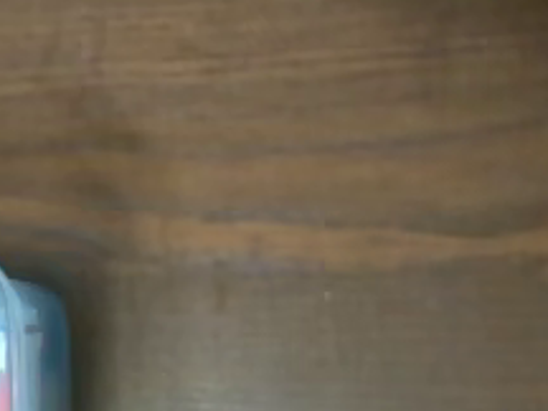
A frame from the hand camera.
Query: Estimate how far from the lens the point at (503, 130) is. No need to be exact. Reply in plain English.
Result: The distance between the camera and the point at (503, 130) comes out to 330 mm.
Query: What's the z-distance of the point at (452, 8) from the camera? No need to be exact. Reply in plain English.
Result: The point at (452, 8) is at a depth of 336 mm.
Query: From where this photo was taken, how far away is the point at (331, 270)? No need to be exact. Reply in plain English.
Result: From where the picture was taken, the point at (331, 270) is about 329 mm away.
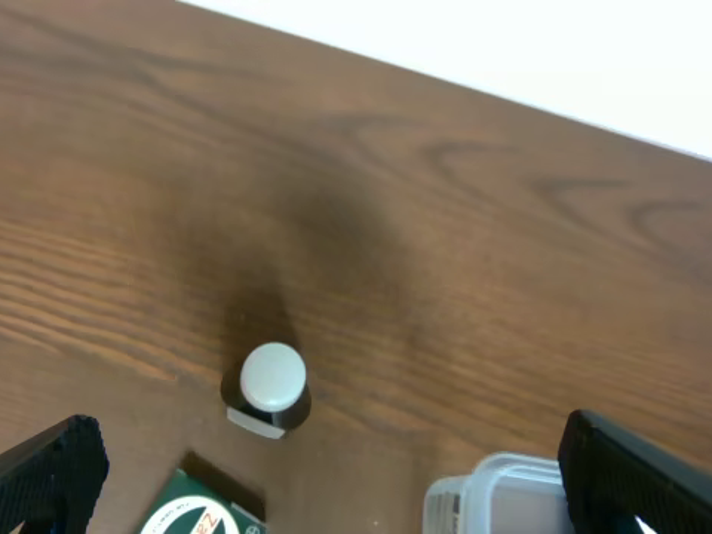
Query: Estimate how far from the lens the point at (463, 24) is. No need to be exact. Reply in plain English.
Result: The distance between the camera and the point at (463, 24) comes out to 438 mm.
Query: What's the z-distance of the point at (377, 454) from the camera? No need to be exact. Reply in plain English.
Result: The point at (377, 454) is at a depth of 325 mm.
Query: From where this photo was taken, how far away is the point at (98, 55)? No need to be exact. Reply in plain English.
Result: From where the picture was taken, the point at (98, 55) is about 404 mm away.
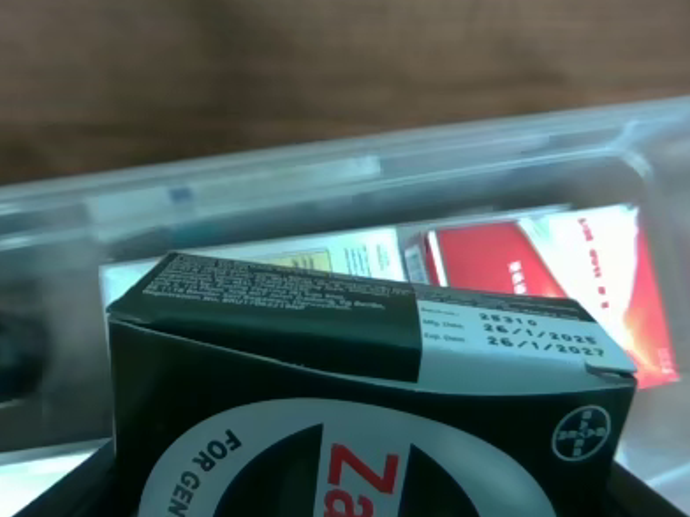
Query: Estimate how far from the lens the point at (629, 83) is. No need to be exact. Reply in plain English.
Result: The distance between the camera and the point at (629, 83) comes out to 305 mm.
Query: What's the z-distance of the point at (159, 461) from the camera? No need to be exact. Reply in plain English.
Result: The point at (159, 461) is at a depth of 68 mm.
Query: From where this photo was taken, how far away is the point at (307, 301)? No need to be exact. Reply in plain English.
Result: From where the picture was taken, the point at (307, 301) is about 72 mm away.
